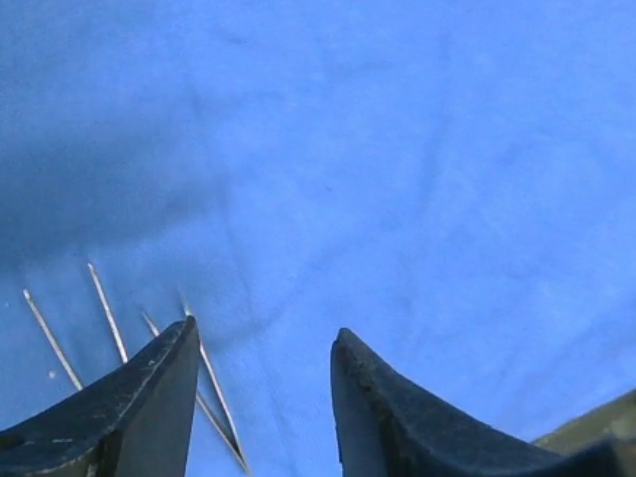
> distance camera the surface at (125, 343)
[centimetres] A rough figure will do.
19 centimetres
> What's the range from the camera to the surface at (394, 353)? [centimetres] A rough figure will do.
26 centimetres
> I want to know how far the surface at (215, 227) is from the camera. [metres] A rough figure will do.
0.19 metres
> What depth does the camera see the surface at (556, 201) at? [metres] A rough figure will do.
0.26 metres
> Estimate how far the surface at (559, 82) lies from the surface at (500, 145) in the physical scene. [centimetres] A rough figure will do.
3 centimetres
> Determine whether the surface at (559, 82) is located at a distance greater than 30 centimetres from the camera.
no
